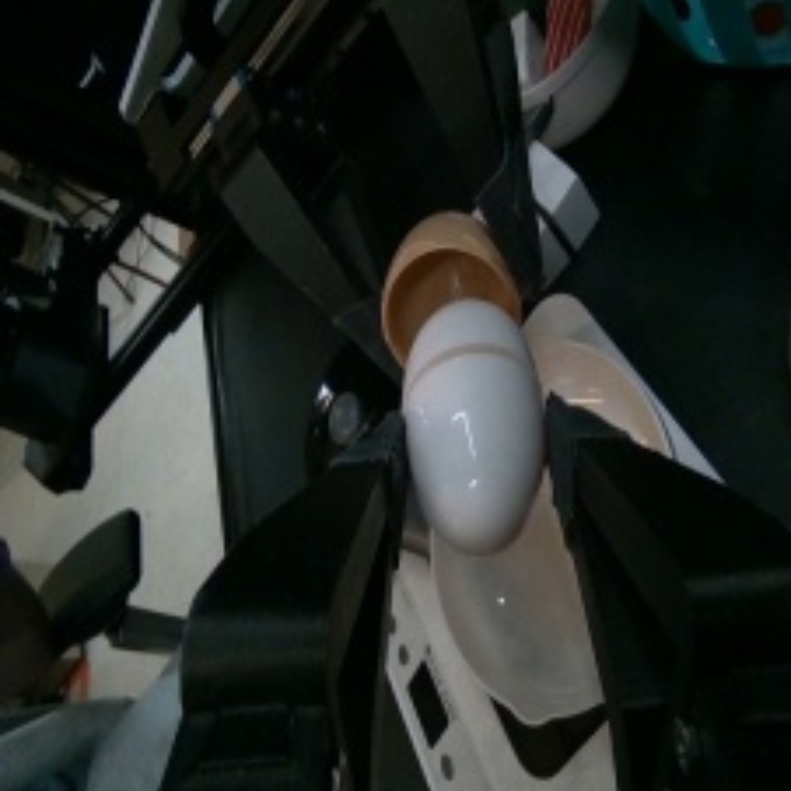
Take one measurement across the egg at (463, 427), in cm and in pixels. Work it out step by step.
Real span ≈ 3.2 cm
Edges: (407, 427), (540, 427)
Span in the image = 540 − 407 = 133 px
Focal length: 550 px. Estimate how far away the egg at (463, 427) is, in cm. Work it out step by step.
Distance = focal length × real span / span in the image = 550 × 3.2 / 133 = 13.2 cm
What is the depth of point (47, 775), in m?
0.589
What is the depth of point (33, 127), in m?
0.566
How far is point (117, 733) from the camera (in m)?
0.624
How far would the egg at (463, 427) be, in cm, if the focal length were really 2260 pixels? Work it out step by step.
Distance = focal length × real span / span in the image = 2260 × 3.2 / 133 = 54.4 cm
